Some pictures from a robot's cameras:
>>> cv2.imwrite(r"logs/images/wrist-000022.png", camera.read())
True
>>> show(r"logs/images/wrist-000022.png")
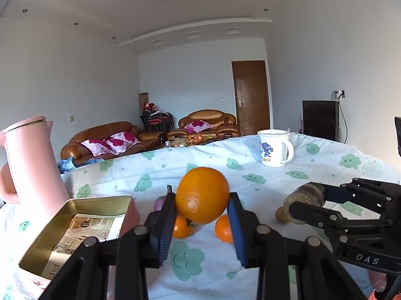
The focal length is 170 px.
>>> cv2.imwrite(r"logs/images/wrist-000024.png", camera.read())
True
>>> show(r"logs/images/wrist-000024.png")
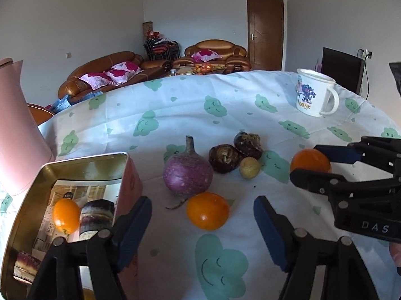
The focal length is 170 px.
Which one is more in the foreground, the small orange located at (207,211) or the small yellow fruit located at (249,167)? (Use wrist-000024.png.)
The small orange

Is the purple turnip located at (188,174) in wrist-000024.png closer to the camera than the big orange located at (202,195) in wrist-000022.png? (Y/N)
N

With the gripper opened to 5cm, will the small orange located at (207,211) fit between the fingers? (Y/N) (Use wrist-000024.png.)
Y

